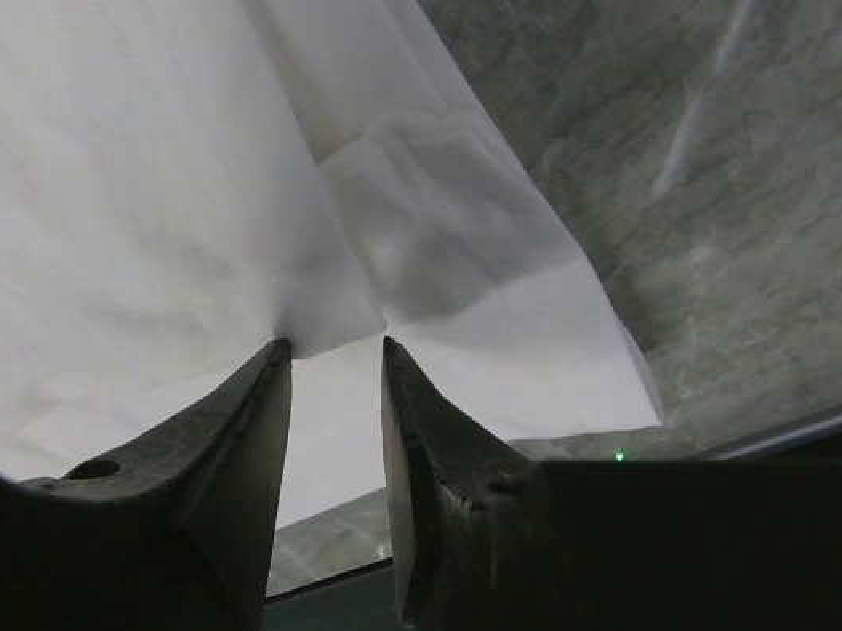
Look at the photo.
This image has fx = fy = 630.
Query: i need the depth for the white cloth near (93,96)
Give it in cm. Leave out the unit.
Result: 11.0
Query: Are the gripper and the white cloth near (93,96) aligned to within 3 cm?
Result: No
